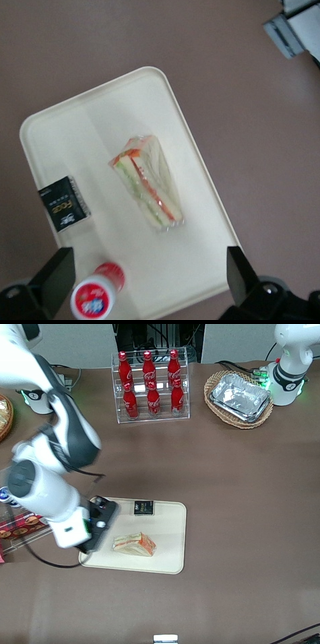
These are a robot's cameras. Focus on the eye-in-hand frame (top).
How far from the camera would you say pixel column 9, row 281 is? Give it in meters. 0.428 m.
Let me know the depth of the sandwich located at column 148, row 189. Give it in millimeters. 353 mm.
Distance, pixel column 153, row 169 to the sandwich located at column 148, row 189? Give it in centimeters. 3.5 cm.
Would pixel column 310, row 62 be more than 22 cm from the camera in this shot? Yes.
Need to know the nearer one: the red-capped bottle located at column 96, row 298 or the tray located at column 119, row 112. The red-capped bottle.
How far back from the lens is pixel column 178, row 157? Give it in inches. 16.7 in.
